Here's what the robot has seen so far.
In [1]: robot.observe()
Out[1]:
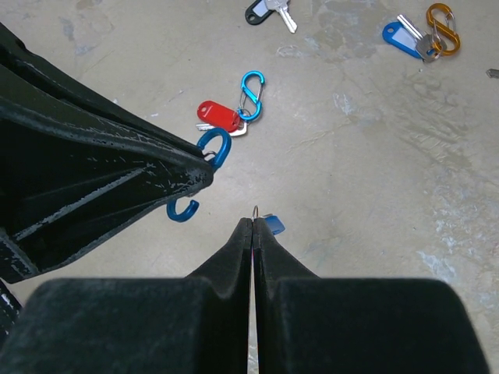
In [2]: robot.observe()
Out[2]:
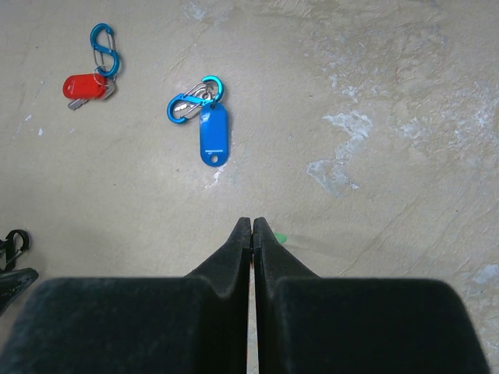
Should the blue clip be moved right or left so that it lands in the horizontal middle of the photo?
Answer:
right
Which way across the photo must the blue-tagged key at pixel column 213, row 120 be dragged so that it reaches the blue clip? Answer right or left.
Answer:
left
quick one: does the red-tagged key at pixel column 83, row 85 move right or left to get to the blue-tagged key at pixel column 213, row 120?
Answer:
right
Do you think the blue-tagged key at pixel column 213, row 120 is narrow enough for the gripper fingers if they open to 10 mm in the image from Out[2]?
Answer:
no
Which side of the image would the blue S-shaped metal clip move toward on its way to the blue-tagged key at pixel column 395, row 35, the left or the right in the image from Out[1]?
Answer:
right
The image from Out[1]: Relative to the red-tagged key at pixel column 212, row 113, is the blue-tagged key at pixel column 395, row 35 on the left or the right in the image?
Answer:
right
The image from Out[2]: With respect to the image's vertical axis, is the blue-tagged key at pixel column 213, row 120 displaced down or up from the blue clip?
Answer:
down
